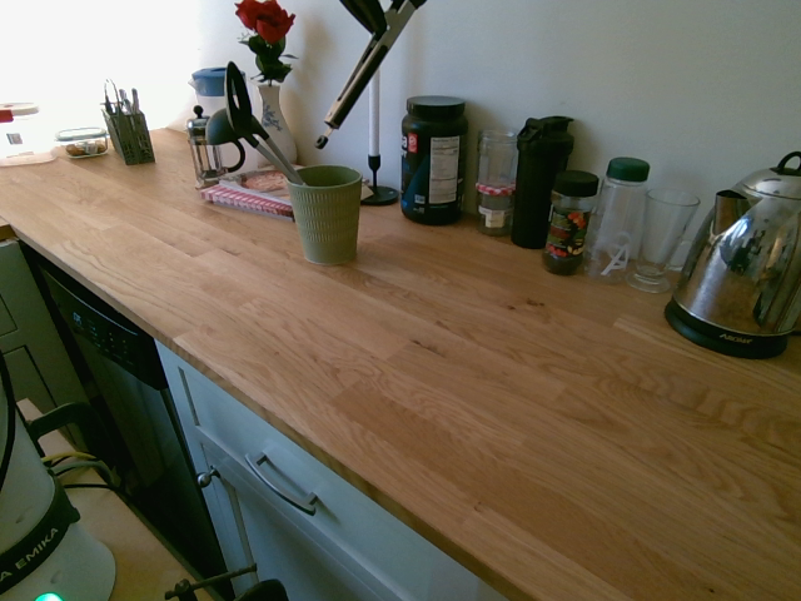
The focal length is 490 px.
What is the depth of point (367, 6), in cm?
64.1
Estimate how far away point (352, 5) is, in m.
0.658
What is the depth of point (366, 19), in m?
0.668
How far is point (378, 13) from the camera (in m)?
0.657
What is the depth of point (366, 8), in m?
0.644
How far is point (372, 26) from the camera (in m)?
0.675
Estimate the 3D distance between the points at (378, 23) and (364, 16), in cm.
2.1
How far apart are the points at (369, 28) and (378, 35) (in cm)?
1.5
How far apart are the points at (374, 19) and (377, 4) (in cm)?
1.8
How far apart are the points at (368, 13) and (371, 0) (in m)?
0.015
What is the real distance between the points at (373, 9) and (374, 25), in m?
0.022
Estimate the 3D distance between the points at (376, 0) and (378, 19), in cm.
2.2
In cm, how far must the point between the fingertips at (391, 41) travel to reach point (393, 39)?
0.9
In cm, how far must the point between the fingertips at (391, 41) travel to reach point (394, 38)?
0.9
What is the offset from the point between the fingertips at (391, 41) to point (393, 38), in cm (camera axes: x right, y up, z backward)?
0.4, 0.1, 0.9
